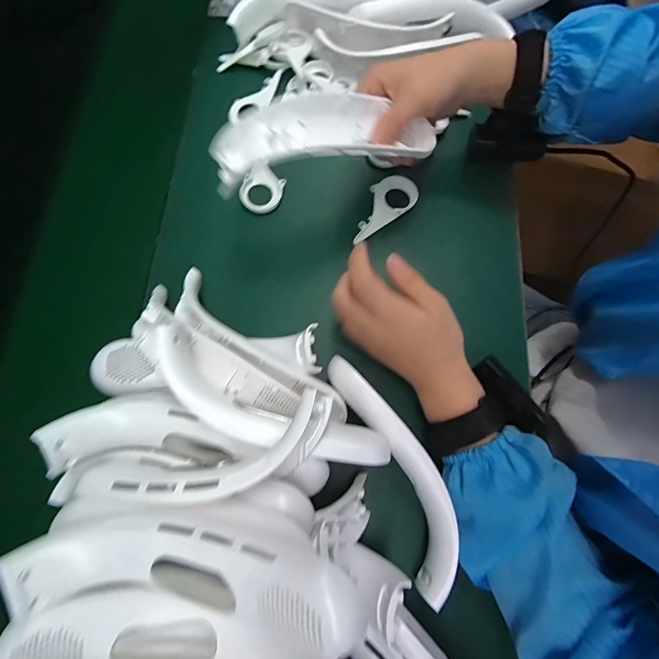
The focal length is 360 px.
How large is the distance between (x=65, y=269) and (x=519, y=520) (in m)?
0.83

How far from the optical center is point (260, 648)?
219 mm

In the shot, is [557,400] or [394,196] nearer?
[557,400]

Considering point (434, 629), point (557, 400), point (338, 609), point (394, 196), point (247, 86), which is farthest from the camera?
point (247, 86)

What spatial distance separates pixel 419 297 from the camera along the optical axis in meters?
0.30

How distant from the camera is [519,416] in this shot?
304mm

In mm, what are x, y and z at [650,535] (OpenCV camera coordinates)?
(181, 117, 206)

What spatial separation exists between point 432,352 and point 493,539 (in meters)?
0.14

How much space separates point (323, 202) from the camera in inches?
16.50

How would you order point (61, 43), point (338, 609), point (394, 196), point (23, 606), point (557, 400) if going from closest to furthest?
point (338, 609) → point (23, 606) → point (557, 400) → point (394, 196) → point (61, 43)

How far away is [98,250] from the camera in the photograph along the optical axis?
2.450 ft

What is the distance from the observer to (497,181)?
414 mm

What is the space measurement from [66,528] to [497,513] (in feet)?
0.94

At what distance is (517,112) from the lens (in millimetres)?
357

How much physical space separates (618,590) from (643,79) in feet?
1.27

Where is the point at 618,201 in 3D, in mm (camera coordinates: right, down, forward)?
(452, -200, 570)

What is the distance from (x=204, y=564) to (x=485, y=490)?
0.20 metres

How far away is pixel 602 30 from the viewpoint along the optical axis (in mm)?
290

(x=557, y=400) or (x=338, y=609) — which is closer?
(x=338, y=609)

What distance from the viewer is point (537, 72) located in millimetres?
323

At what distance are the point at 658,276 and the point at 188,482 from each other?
0.36 m

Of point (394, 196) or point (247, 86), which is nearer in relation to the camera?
point (394, 196)

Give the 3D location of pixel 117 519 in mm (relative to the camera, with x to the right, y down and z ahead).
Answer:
(-135, 121, 232)
